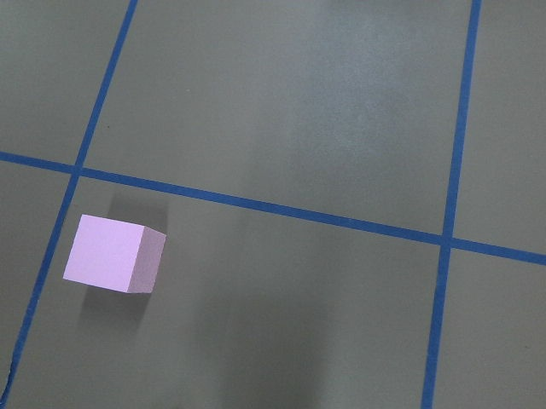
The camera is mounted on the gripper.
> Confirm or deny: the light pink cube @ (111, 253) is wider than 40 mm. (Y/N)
Y.
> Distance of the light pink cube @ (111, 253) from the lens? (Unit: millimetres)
It's about 354 mm away.
